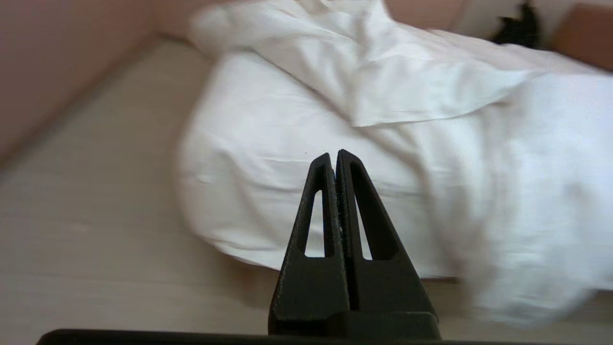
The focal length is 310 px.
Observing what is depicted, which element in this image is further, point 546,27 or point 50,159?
point 546,27

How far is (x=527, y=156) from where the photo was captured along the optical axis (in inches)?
21.75

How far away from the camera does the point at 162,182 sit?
1205 millimetres

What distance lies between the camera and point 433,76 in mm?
609

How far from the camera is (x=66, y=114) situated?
1392 millimetres

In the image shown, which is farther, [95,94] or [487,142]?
[95,94]

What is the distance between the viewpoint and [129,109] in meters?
1.56

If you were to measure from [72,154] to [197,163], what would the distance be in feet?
3.22

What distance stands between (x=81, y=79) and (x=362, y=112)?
1.53m

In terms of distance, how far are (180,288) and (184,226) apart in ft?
0.78

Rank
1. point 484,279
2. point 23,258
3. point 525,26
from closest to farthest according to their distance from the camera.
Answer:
point 484,279
point 23,258
point 525,26

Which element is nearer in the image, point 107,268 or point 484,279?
point 484,279

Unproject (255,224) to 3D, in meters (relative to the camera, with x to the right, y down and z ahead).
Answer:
(-0.104, 0.097, 0.620)

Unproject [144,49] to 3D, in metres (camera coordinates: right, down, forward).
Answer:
(-1.187, -0.916, 2.237)

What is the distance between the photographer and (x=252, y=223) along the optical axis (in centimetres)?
61.9

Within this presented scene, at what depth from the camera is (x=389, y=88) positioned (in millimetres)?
586

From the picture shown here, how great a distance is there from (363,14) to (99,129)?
48.69 inches

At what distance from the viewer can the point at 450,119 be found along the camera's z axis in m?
0.60

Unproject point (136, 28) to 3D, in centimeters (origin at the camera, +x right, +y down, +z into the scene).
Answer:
(-115.0, -98.9, 206.1)

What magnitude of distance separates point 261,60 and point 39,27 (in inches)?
37.90

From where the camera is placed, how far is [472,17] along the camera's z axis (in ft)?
8.89

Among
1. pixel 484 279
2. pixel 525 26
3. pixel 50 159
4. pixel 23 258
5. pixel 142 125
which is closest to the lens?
pixel 484 279

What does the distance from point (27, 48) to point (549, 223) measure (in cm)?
164.2
